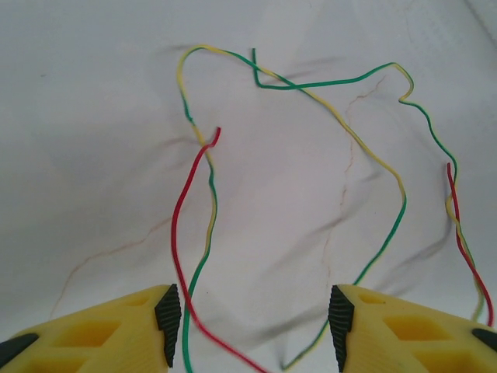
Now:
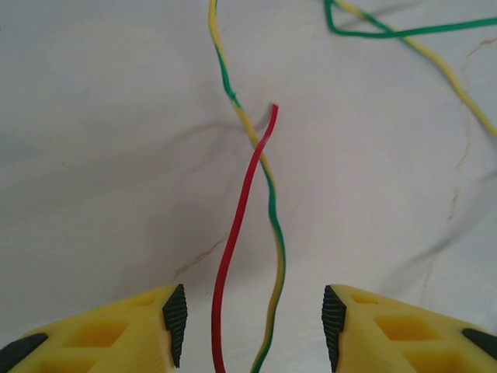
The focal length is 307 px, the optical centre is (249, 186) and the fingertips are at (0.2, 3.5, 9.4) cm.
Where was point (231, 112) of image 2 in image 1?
[189, 130]
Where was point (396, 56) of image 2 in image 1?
[300, 101]
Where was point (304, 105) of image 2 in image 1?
[238, 129]
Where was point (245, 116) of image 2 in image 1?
[198, 131]
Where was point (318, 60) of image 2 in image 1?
[249, 102]
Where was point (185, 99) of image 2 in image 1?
[160, 121]
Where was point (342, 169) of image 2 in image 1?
[263, 170]
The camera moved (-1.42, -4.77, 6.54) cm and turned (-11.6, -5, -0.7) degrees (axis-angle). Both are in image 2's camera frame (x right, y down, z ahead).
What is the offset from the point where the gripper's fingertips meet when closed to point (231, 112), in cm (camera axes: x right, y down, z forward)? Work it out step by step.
In image 1: (189, 130)
Lens distortion: small
Corrected for the turn = (189, 130) rotated by (11.6, 5, 0.7) degrees = (215, 63)
Shift in y = 63 - 112 = -49 px
Pixels from centre = 63 - 186 = -123 px
Depth = (focal length * move down - pixels from centre * move ahead) / shift = (307 * (-4.77) - (-123) * 6.54) / (-49) = (-1464.39 - (-804.42)) / (-49) = -659.97 / (-49) = 13.5 cm
Right of the camera = (x - centre x) * depth / focal length = (231 - 249) * 13.5 / 307 = -0.8 cm
Down from the camera = (y - centre y) * depth / focal length = (112 - 186) * 13.5 / 307 = -3.3 cm
From the fingertips = (right, down, depth) - fingertips = (-0.8, -3.3, 13.5) - (0.2, 3.5, 9.4) = (-1.0, -6.8, 4.1) cm
Is that point where the fingertips would close? no
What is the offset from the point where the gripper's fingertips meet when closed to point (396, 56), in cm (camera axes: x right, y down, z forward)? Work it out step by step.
In image 1: (300, 101)
Lens distortion: small
Corrected for the turn = (300, 101) rotated by (11.6, 5, 0.7) degrees = (335, 27)
Shift in x = 335 - 396 = -61 px
Pixels from centre = 335 - 249 = 86 px
Depth = (focal length * move right - pixels from centre * move ahead) / shift = (307 * (-1.42) - 86 * 6.54) / (-61) = (-435.94 - 562.44) / (-61) = -998.38 / (-61) = 16.4 cm
Right of the camera ≈ 8.0 cm
Down from the camera ≈ -7.0 cm
From the fingertips = (right, down, depth) - fingertips = (8.0, -7.0, 16.4) - (0.2, 3.5, 9.4) = (7.8, -10.5, 7.0) cm
Is that point where the fingertips would close? no
